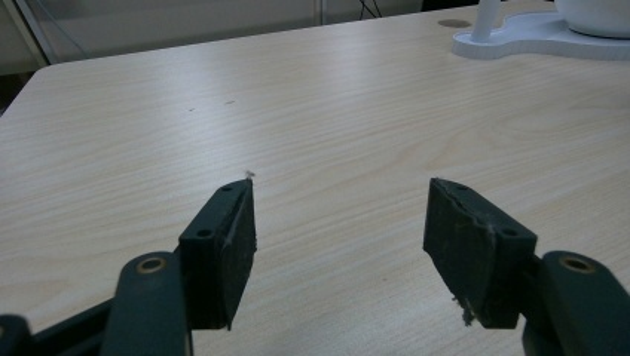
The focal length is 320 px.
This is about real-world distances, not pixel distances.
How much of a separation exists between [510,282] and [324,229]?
0.101m

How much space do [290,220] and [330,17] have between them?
144.3cm

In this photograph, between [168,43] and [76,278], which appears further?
[168,43]

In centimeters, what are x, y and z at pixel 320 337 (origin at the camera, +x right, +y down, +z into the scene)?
(0.3, 5.9, 11.8)

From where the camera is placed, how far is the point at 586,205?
0.575 ft

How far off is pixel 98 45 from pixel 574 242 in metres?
1.478

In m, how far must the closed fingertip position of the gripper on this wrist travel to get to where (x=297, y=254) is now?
0.050

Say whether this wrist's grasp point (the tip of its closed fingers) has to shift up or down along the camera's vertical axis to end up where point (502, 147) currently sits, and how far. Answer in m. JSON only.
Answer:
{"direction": "up", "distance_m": 0.027}

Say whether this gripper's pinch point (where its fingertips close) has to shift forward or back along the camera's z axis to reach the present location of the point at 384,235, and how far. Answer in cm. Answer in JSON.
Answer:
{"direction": "forward", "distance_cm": 4.6}

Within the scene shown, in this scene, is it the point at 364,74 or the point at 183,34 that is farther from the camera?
the point at 183,34

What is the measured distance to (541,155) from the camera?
215mm

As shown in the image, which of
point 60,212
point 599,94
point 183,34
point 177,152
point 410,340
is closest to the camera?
point 410,340

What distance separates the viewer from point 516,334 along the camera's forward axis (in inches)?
4.54

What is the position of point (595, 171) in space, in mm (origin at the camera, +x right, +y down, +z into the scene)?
(178, -4, 201)

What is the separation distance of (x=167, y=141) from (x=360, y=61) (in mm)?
238

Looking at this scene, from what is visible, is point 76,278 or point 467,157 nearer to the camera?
point 76,278

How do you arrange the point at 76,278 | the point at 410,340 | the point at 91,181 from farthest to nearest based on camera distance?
the point at 91,181
the point at 76,278
the point at 410,340

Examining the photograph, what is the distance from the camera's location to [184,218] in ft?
0.552

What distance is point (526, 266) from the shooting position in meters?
0.066

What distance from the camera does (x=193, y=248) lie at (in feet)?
0.216

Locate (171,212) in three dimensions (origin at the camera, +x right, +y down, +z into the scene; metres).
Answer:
(-0.076, 0.019, 0.171)

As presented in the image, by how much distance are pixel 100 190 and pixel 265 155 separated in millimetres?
100

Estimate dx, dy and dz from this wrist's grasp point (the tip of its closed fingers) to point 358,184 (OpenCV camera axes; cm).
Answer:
(1.6, -0.2, 7.7)

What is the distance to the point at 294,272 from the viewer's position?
0.141m

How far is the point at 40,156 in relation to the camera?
219mm

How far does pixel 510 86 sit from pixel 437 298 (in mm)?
267

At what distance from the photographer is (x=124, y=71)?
352 millimetres
